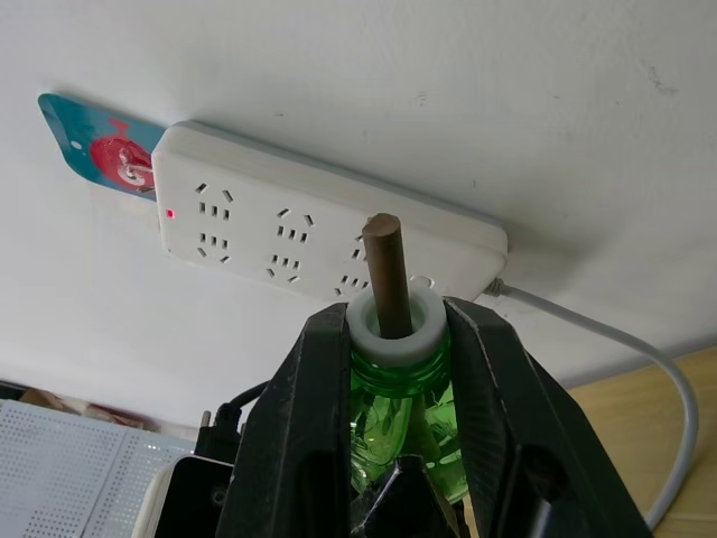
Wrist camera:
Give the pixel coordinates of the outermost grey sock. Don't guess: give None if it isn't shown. None
Tell me how far into the scene the spot at pixel (372, 210) sits, measured from the camera. about 8.4 inches
Locate the brown wick with one point. Don't guess: give None if it isn't shown. (387, 262)
